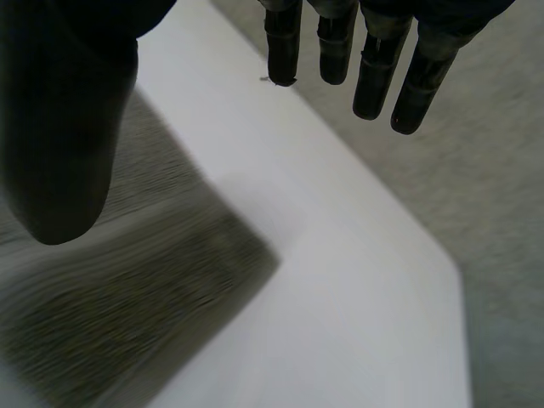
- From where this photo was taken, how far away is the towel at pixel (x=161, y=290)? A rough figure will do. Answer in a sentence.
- I'd estimate 229 millimetres.
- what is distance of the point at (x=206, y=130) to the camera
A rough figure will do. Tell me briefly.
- Estimated at 380 millimetres.
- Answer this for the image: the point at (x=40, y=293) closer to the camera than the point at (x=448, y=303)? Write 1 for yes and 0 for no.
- 1
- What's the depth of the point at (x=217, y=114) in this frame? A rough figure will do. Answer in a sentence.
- I'd say 416 millimetres.
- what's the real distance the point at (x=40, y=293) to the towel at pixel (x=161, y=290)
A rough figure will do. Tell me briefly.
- Roughly 71 millimetres in a straight line.
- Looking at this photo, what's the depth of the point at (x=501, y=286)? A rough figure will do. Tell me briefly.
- Roughly 627 millimetres.
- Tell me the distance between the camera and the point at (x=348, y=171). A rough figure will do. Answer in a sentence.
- I'd say 580 millimetres.
